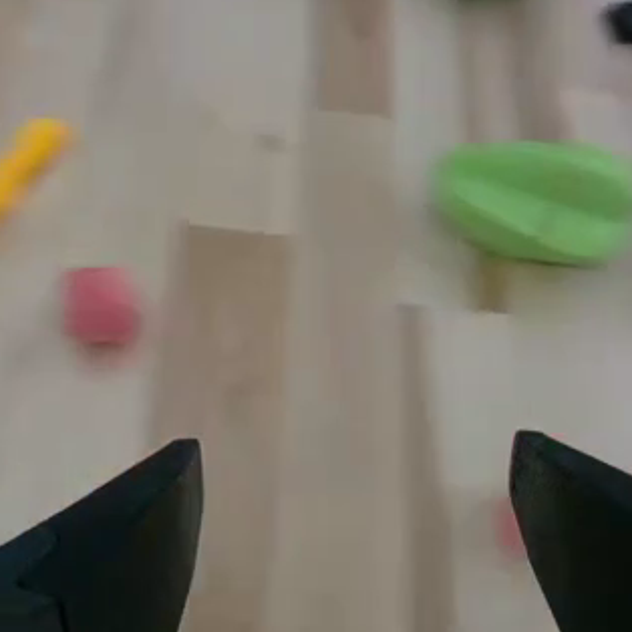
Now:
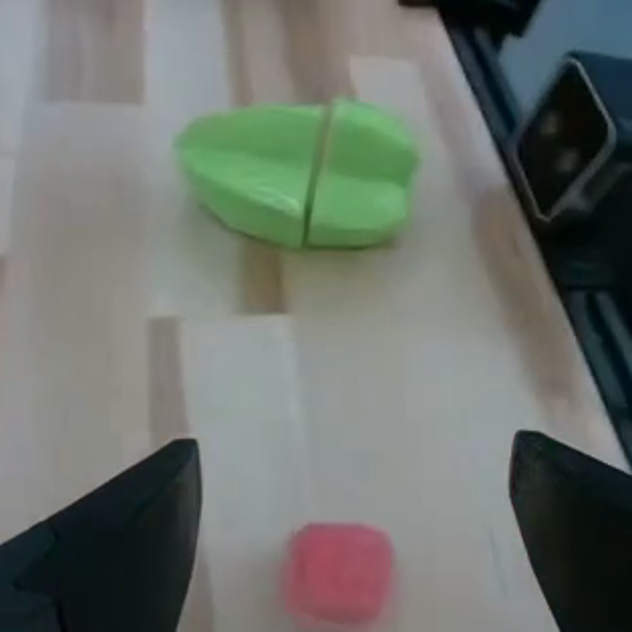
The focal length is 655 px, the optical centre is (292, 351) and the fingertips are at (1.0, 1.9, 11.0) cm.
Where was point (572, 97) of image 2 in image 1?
out of view
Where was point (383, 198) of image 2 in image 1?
[599, 230]
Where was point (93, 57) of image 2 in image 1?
[350, 69]
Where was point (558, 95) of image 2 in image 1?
out of view
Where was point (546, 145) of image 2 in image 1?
out of view
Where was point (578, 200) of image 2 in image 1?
out of view
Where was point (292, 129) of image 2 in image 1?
[533, 168]
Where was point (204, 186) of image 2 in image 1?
[457, 206]
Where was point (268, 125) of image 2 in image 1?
[514, 164]
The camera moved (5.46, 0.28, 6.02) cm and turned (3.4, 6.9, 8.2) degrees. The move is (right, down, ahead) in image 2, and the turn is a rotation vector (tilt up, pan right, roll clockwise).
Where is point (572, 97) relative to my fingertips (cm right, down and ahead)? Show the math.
Match in image 1: out of view, so can't triangulate
Estimated depth ~ 22.3 cm
Right of the camera ~ 9.7 cm
Down from the camera ~ -8.7 cm
Offset = (right, down, depth) - fingertips = (9.7, -8.7, 22.3) - (1.0, 1.9, 11.0) = (8.7, -10.6, 11.3) cm
Would the fingertips close on that exact spot? no
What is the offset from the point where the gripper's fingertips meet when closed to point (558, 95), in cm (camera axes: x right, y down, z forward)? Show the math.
Match in image 1: out of view, so can't triangulate
Estimated depth ~ 23.0 cm
Right of the camera ~ 9.5 cm
Down from the camera ~ -9.1 cm
Offset = (right, down, depth) - fingertips = (9.5, -9.1, 23.0) - (1.0, 1.9, 11.0) = (8.5, -11.0, 12.0) cm
Would the fingertips close on that exact spot? no
